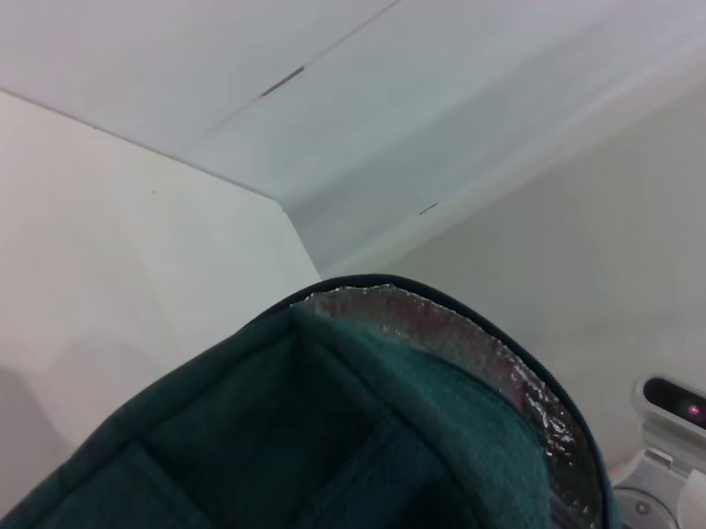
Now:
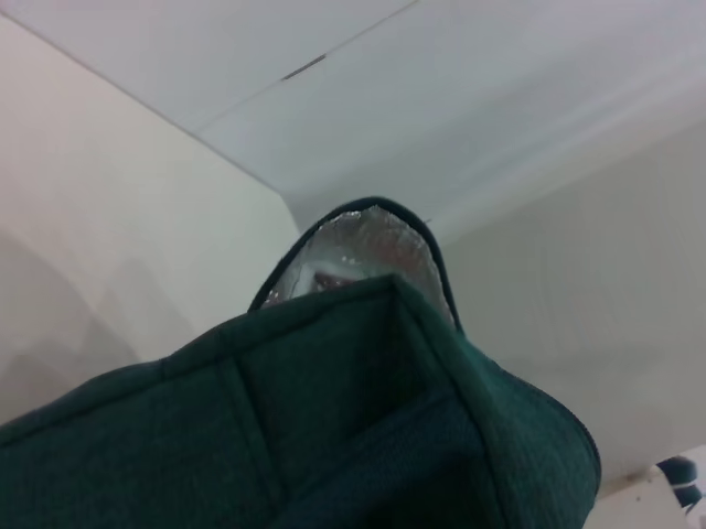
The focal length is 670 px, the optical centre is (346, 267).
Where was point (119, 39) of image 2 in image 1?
[79, 76]
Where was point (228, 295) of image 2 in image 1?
[221, 328]
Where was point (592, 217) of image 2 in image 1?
[605, 188]
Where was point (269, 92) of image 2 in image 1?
[250, 107]
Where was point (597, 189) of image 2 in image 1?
[609, 158]
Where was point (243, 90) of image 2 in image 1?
[221, 109]
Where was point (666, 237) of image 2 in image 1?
[683, 203]
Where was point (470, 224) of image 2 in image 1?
[479, 204]
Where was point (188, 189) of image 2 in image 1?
[171, 218]
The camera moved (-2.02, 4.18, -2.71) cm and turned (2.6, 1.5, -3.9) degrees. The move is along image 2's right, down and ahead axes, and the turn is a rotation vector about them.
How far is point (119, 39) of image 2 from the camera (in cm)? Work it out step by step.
Same point in image 1: (79, 76)
Lens distortion: small
Corrected for the turn = (79, 76) rotated by (-2.6, -1.5, 3.9) degrees = (75, 88)
Parallax in y = 88 - 39 = 49 px
Pixels from centre = 88 - 267 = -179 px
Depth = (focal length * move down - pixels from centre * move ahead) / parallax = (670 * 4.18 - (-179) * (-2.71)) / 49 = (2800.6 - 485.09) / 49 = 2315.51 / 49 = 47.3 cm
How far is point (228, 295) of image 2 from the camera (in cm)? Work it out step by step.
Same point in image 1: (221, 328)
Lens distortion: small
Corrected for the turn = (221, 328) rotated by (-2.6, -1.5, 3.9) degrees = (197, 350)
Parallax in y = 350 - 295 = 55 px
Pixels from centre = 350 - 267 = 83 px
Depth = (focal length * move down - pixels from centre * move ahead) / parallax = (670 * 4.18 - 83 * (-2.71)) / 55 = (2800.6 - (-224.93)) / 55 = 3025.53 / 55 = 55.0 cm
